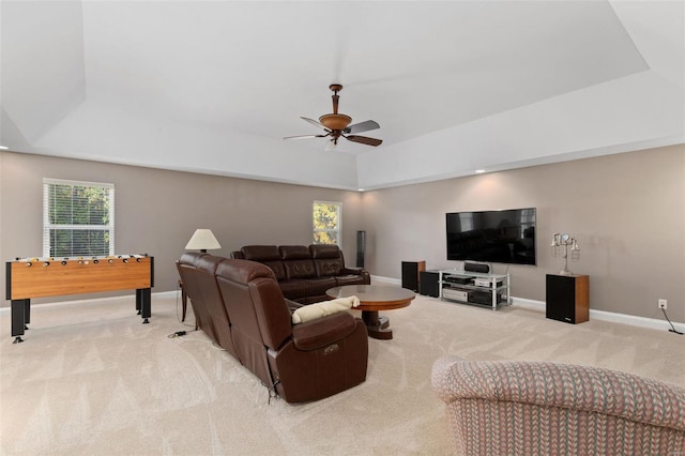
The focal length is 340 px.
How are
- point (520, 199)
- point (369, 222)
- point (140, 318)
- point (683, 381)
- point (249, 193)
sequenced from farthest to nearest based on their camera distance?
point (369, 222) → point (249, 193) → point (520, 199) → point (140, 318) → point (683, 381)

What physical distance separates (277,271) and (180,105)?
9.59 feet

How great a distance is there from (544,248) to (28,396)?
6530mm

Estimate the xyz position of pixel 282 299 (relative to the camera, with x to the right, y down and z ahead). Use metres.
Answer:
(-0.42, 0.49, 2.34)

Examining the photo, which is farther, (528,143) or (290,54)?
(528,143)

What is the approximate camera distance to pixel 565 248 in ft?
17.3

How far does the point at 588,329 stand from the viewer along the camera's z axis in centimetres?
443

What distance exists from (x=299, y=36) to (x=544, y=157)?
157 inches

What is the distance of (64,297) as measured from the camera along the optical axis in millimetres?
5441

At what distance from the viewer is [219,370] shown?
9.97ft

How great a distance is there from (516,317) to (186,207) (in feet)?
20.1

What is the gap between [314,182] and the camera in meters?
7.68

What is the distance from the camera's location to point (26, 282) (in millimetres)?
3812

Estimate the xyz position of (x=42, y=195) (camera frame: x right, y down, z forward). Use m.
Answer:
(-4.71, -0.51, 5.29)

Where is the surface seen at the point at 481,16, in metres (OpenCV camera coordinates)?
(1.18, -1.80, 2.86)

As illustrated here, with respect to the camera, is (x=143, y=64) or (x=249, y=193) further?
(x=249, y=193)

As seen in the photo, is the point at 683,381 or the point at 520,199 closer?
the point at 683,381

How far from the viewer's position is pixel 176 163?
5848 mm

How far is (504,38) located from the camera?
3.18 metres

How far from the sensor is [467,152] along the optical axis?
587cm

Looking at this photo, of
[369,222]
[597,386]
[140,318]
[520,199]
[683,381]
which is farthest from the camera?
[369,222]

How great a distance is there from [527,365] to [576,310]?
15.1 ft

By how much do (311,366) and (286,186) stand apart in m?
5.90
